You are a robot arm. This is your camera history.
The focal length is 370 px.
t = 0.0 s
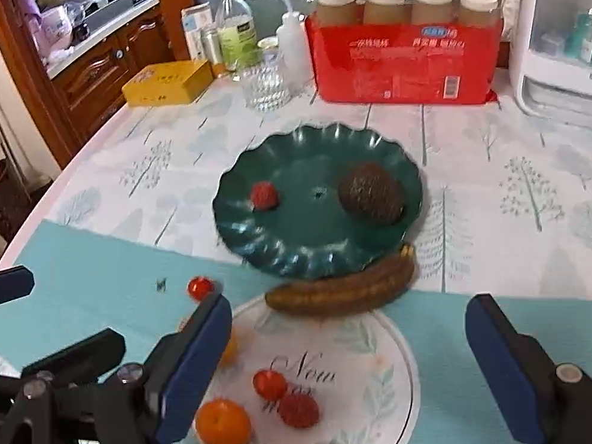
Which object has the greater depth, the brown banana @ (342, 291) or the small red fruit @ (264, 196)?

the small red fruit

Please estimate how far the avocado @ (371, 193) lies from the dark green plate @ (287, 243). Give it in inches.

around 4.1 in

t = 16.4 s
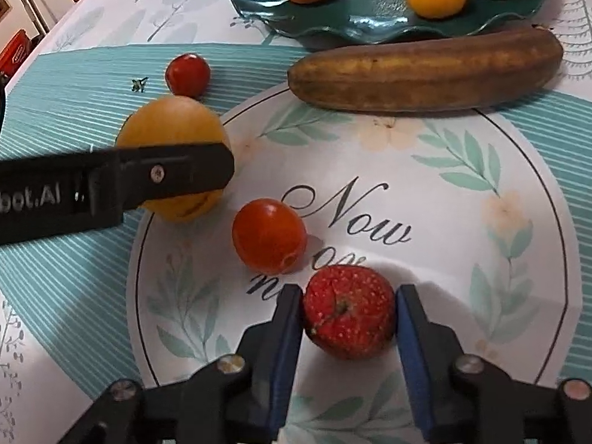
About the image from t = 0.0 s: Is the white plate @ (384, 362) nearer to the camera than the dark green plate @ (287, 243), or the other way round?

the white plate

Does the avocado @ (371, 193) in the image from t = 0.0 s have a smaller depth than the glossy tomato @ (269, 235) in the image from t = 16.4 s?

no

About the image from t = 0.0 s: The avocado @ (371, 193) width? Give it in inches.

around 2.8 in

